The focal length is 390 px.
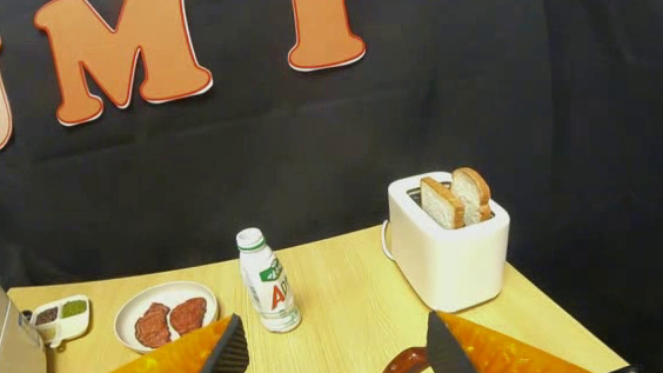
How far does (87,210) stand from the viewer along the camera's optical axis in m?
0.756

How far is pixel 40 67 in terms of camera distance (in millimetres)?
597

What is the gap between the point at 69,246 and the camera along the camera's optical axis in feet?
2.594

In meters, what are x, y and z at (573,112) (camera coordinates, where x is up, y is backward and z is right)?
(0.183, -0.738, 0.568)

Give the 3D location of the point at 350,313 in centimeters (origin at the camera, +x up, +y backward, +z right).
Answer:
(-23.2, -57.5, 3.1)

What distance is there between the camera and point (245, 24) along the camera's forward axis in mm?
659

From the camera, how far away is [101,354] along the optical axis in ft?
1.692

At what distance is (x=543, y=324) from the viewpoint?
1.456 ft

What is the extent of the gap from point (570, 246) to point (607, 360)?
57.9 cm

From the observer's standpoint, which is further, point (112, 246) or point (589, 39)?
point (112, 246)

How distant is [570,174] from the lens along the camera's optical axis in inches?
31.50

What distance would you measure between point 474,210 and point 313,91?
1.418ft

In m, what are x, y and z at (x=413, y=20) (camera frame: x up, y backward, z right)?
(0.394, -0.713, 0.175)

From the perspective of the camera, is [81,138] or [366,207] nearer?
[81,138]

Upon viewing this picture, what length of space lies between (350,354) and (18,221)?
2.956ft

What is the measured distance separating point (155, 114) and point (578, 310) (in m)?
1.182

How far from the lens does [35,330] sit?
21.10 inches

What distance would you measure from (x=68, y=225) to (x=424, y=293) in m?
0.821

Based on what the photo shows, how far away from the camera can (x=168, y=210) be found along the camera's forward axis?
0.792 metres

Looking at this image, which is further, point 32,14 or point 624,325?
point 624,325

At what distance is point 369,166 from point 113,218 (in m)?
0.614
